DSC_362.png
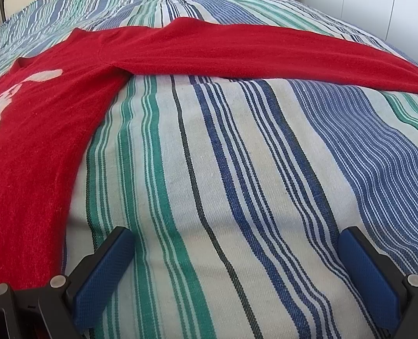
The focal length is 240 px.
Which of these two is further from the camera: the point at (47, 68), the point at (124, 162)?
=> The point at (47, 68)
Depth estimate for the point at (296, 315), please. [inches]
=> Approx. 2.5in
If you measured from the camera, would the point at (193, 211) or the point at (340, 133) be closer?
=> The point at (193, 211)
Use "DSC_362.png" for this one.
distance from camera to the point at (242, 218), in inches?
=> Approx. 3.6in
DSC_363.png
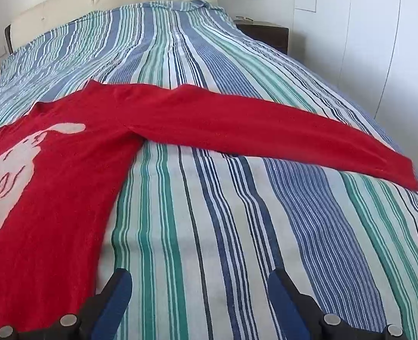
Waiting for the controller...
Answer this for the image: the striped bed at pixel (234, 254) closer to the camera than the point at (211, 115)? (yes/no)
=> Yes
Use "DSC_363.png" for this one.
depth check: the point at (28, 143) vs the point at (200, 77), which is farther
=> The point at (200, 77)
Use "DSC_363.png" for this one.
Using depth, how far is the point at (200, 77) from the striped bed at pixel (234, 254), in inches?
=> Approx. 12.7in
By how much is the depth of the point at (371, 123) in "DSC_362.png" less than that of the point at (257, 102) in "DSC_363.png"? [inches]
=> 7.1in
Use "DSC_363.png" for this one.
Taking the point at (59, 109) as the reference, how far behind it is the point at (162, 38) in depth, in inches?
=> Approx. 20.5in
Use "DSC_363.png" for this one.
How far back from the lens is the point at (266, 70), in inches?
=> Approx. 15.9in
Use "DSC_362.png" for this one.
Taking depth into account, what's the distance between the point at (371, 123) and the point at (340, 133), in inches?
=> Approx. 1.0in
